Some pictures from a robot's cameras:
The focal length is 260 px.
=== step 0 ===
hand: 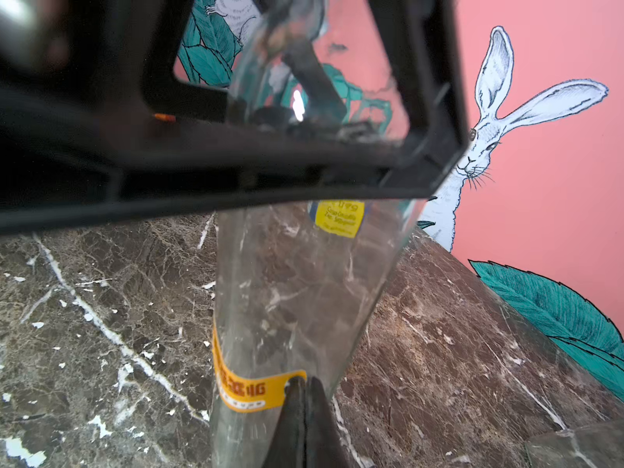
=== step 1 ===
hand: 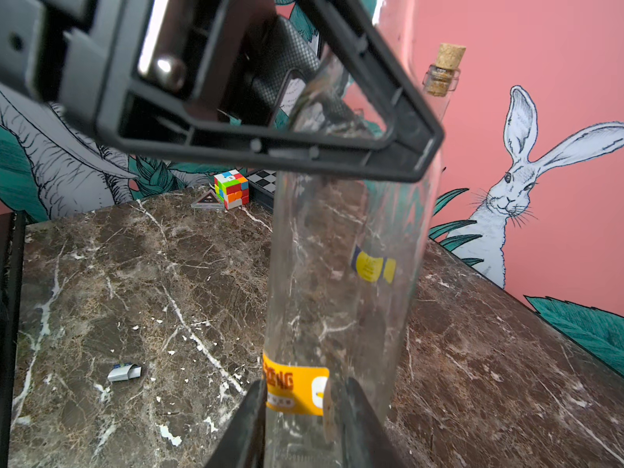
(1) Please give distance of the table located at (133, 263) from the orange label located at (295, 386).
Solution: Looks like 46.0cm.
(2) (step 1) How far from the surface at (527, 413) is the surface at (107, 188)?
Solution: It comes to 83.4cm.
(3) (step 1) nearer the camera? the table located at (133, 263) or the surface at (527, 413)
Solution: The surface at (527, 413) is closest.
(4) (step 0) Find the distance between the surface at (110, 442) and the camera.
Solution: 18.9cm, roughly.
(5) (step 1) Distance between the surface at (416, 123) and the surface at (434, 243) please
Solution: My estimate is 56.9cm.
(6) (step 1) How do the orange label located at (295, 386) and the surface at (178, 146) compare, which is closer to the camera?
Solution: I'd say the surface at (178, 146).
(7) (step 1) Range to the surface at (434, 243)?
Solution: I'd say 58.4cm.
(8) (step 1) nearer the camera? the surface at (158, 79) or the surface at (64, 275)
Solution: The surface at (158, 79) is in front.
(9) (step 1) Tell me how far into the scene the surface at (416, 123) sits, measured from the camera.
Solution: I'd say 7.0cm.
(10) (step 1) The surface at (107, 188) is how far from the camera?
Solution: Approximately 57.0cm.
